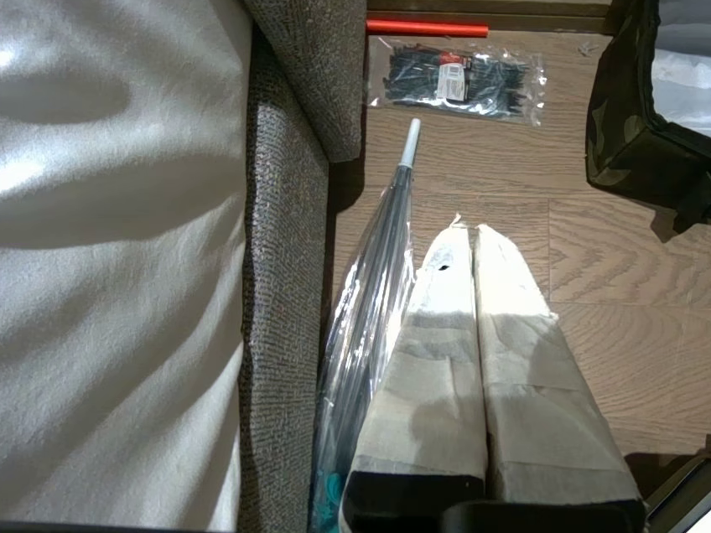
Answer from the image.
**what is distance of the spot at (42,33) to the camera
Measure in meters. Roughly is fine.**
0.18 metres from the camera.

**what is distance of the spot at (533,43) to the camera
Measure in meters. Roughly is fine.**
0.71 metres from the camera.

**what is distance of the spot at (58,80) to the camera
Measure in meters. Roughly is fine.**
0.19 metres from the camera.

